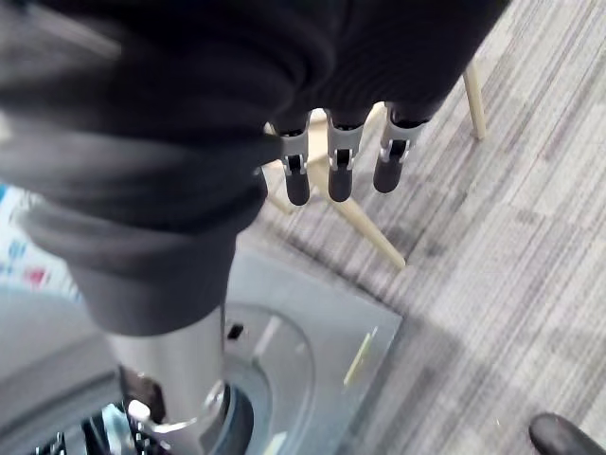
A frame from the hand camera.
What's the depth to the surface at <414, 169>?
Roughly 70.9 centimetres.

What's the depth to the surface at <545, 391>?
Roughly 44.6 centimetres.

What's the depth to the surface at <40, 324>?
Roughly 19.3 centimetres.

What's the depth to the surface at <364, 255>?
Roughly 69.8 centimetres.

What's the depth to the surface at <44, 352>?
Roughly 20.0 centimetres.

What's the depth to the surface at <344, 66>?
Roughly 6.0 centimetres.

